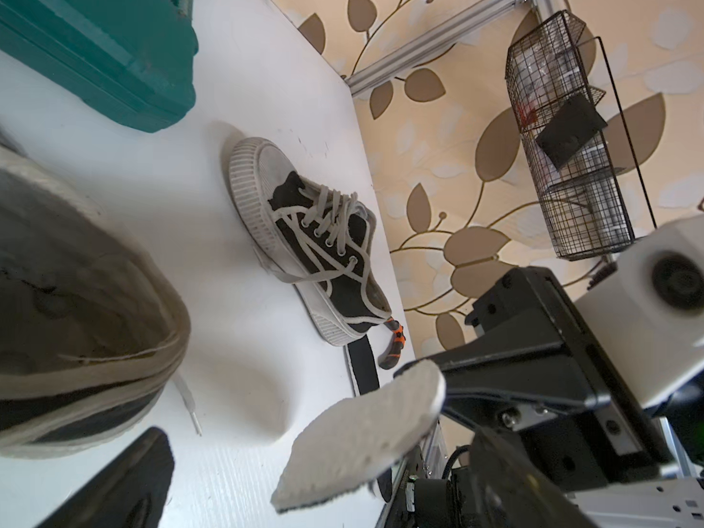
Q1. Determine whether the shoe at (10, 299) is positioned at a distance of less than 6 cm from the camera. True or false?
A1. false

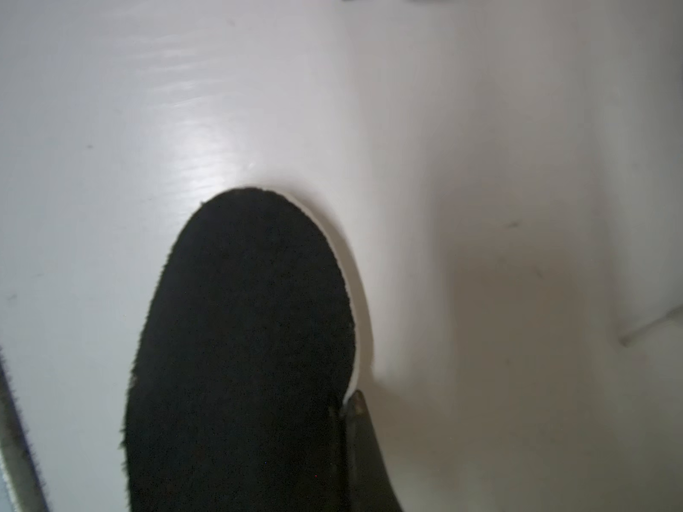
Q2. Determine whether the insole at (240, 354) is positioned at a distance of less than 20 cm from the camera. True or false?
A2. true

